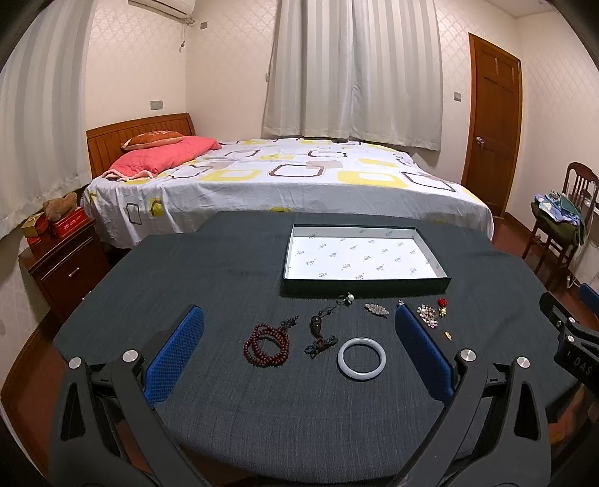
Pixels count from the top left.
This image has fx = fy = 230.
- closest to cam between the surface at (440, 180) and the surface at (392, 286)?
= surface at (392, 286)
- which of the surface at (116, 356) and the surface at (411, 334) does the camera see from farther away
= surface at (116, 356)
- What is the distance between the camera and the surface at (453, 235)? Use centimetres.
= 61
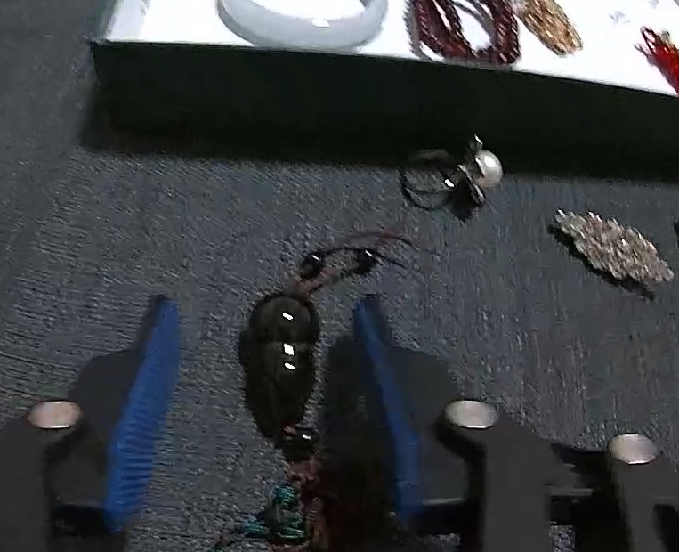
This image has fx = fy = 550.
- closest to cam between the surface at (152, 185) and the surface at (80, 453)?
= surface at (80, 453)
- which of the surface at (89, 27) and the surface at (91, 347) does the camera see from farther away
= surface at (89, 27)
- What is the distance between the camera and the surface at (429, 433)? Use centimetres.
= 8
